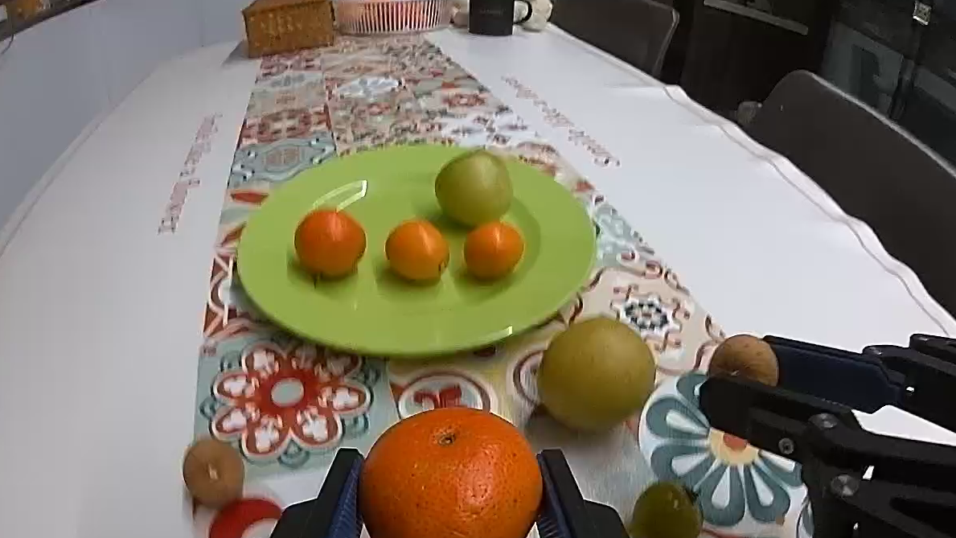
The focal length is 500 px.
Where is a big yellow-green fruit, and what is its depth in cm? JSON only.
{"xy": [595, 368], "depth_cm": 18.9}
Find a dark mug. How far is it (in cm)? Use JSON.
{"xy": [492, 6], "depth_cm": 75.5}
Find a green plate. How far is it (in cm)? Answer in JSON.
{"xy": [375, 314], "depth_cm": 25.4}
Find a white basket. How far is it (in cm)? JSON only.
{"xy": [375, 10], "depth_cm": 75.7}
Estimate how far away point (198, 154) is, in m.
0.44
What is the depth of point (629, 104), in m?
0.54
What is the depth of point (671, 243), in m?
0.32
